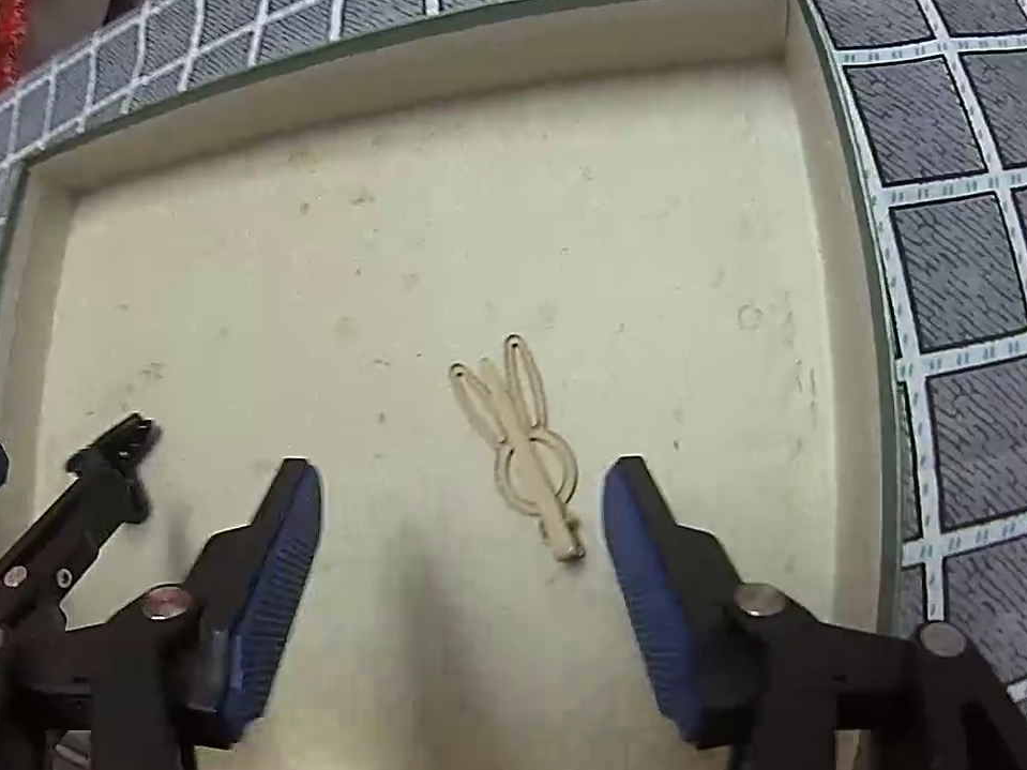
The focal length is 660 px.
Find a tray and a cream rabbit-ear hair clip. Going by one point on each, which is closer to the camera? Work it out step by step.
Tray: pixel (371, 222), depth ≈ 18.8 cm
Cream rabbit-ear hair clip: pixel (526, 447), depth ≈ 15.5 cm
Depths: 15.5 < 18.8
Closer: cream rabbit-ear hair clip
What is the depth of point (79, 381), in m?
0.225
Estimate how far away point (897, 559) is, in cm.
9.3
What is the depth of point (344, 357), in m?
0.180
